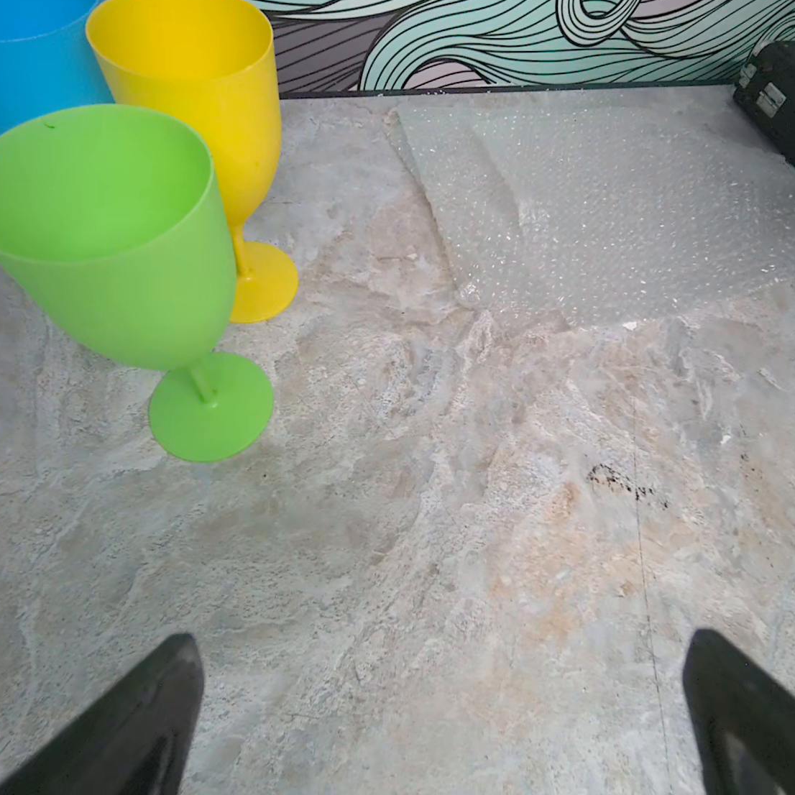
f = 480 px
<question>Determine the physical width of the green goblet at column 89, row 197.</question>
<answer>Roughly 7.6 centimetres.</answer>
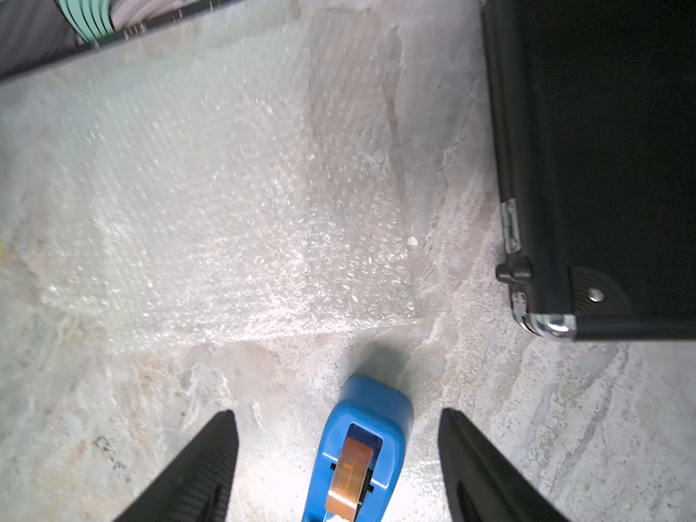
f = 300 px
<question>Determine the physical width of the bubble wrap at column 225, row 227.</question>
<answer>Roughly 27.5 centimetres.</answer>
